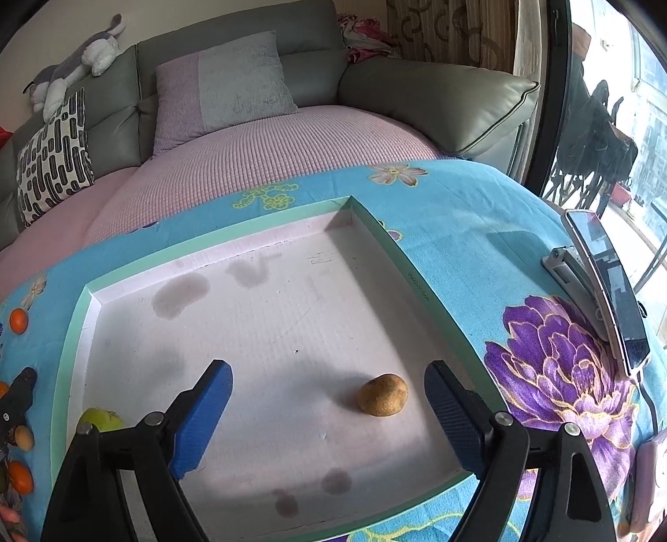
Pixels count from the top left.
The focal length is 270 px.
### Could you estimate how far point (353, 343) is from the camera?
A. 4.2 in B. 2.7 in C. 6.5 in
C

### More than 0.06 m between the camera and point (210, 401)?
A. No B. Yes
B

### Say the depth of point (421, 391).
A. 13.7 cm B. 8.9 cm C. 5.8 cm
A

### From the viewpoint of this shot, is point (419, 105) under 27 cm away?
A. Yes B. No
B

